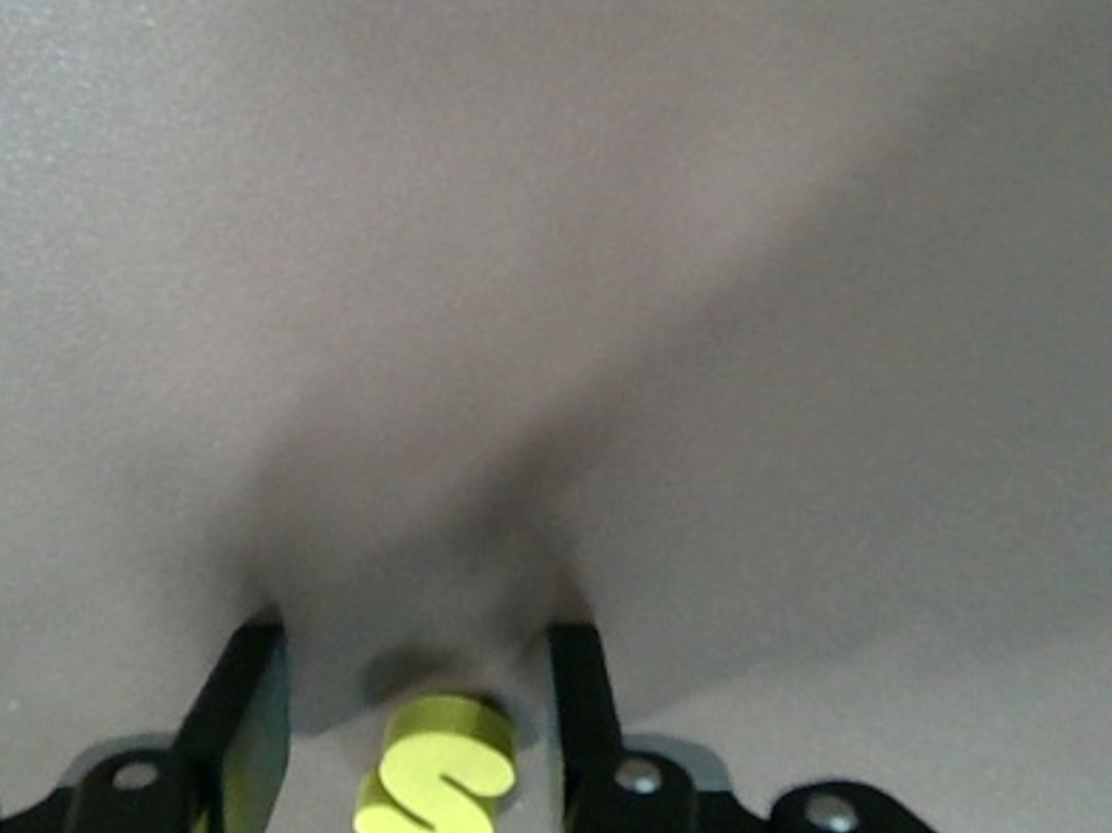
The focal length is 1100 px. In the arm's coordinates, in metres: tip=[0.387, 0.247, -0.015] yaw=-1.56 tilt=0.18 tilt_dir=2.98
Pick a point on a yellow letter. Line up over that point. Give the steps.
Yellow letter: pixel (447, 760)
Spot straight below the gripper: (423, 690)
Offset right in the picture ≈ 0.004 m
Offset up in the picture ≈ -0.004 m
Picture right, in the arm's axes = (cos(yaw), sin(yaw)) = (cos(-1.56), sin(-1.56)) = (0.011, -1.000)
Picture up, in the arm's axes = (-sin(yaw), cos(yaw)) = (1.000, 0.011)
Move = offset right × picture right + offset up × picture up = 0.004 × (0.011, -1.000) + (-0.004) × (1.000, 0.011) = (-0.004, -0.004) m
New position = tip + move = (0.387, 0.247) + (-0.004, -0.004) = (0.383, 0.243) m
Length of the move = √((-0.004)² + (-0.004)²) = 0.006 m
Lined up before moving (within 0.02 m)? 0.006 < 0.02, so yes
